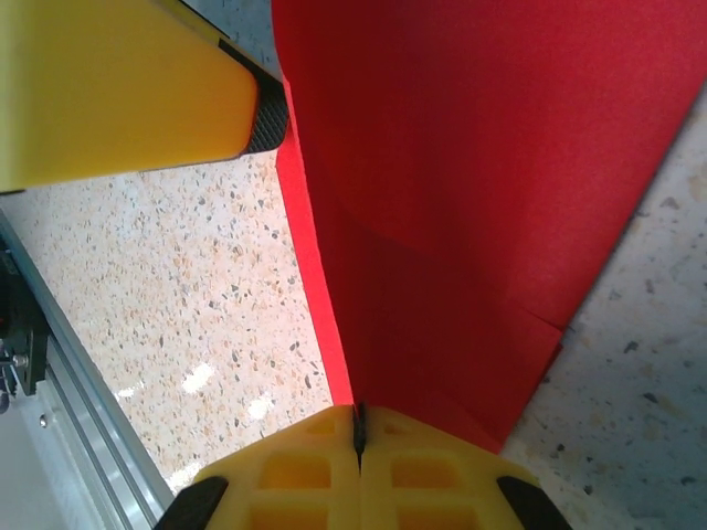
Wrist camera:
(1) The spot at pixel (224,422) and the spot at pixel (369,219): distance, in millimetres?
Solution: Straight line: 107 millimetres.
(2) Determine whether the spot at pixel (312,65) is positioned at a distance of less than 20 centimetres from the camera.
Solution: Yep.
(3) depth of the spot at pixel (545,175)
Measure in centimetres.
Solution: It's about 8.2 centimetres away.
